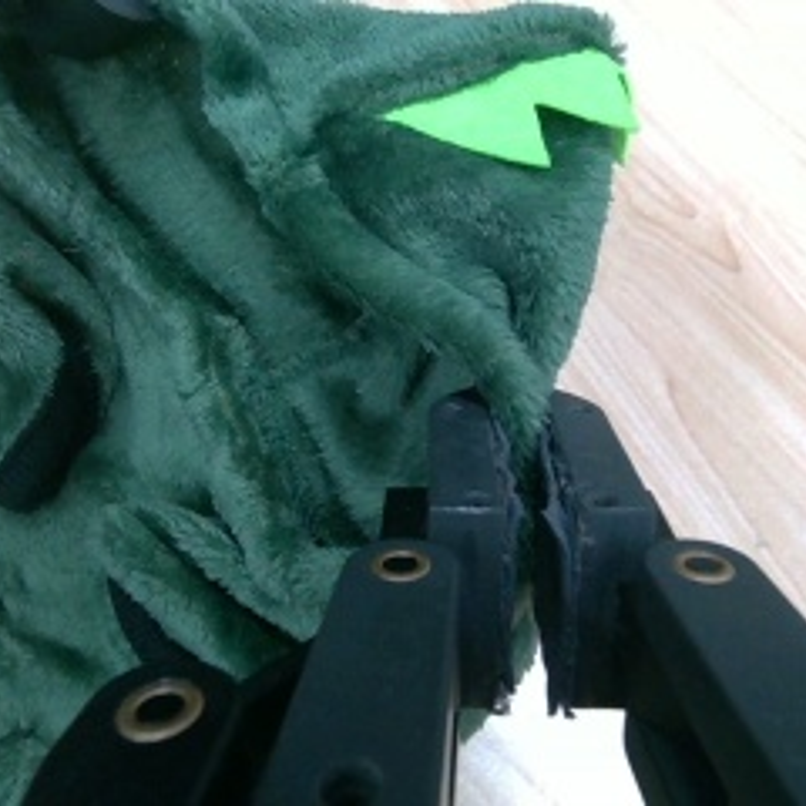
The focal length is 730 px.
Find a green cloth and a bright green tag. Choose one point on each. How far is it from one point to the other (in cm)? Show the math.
Green cloth: pixel (250, 266), depth ≈ 12.2 cm
Bright green tag: pixel (481, 119), depth ≈ 10.0 cm
Gap in the image plane ≈ 4.1 cm
Depth gap = 12.2 − 10.0 = 2.2 cm
Total distance = √(gap in the image plane² + depth gap²) = √(4.1² + 2.2²) = 4.7 cm
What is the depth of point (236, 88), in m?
0.10
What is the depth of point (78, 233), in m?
0.12
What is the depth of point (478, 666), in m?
0.08
